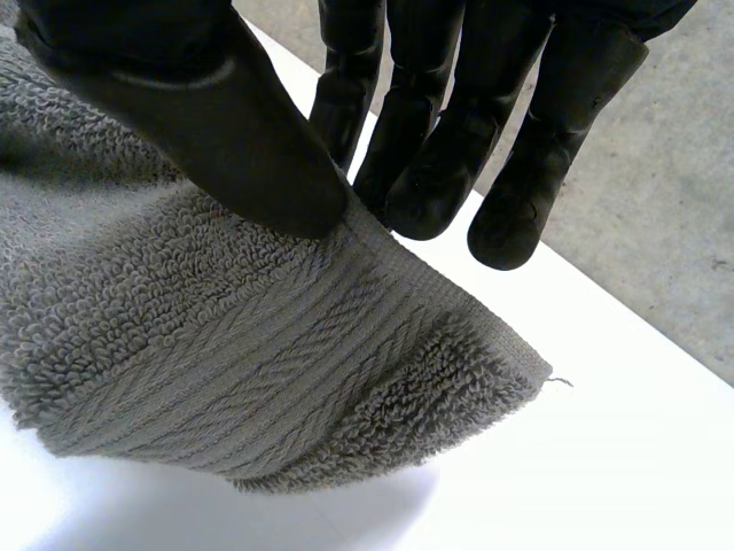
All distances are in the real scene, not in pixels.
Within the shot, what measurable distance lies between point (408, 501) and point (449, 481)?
0.038 m

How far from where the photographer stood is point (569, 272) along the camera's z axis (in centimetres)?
59.4

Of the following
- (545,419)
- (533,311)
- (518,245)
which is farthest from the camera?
(533,311)

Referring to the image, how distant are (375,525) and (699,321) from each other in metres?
0.502

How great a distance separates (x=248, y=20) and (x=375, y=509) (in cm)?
81.9

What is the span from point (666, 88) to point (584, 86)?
53.4 cm

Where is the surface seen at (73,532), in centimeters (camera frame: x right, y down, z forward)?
(-14.5, 13.1, 22.5)

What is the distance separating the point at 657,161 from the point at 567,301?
0.201m

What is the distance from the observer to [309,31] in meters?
0.743

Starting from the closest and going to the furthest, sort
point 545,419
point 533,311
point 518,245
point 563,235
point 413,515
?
point 518,245 → point 413,515 → point 545,419 → point 533,311 → point 563,235

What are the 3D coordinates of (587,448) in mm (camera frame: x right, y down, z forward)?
(199, 156, 397)

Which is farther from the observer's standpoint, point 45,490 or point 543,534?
point 543,534

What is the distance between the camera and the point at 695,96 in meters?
0.507

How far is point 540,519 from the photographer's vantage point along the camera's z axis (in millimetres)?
334

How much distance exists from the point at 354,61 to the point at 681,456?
487 millimetres

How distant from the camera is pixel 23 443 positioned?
0.785 ft

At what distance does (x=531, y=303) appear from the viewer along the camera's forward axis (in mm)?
509

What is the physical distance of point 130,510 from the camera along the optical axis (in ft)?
0.786

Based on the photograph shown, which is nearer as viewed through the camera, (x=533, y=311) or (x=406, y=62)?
(x=406, y=62)

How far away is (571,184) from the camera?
59.6cm

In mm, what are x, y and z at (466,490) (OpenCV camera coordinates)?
(75, 159, 327)

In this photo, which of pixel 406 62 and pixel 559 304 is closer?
pixel 406 62

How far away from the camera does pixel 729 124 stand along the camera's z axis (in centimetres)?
49.7
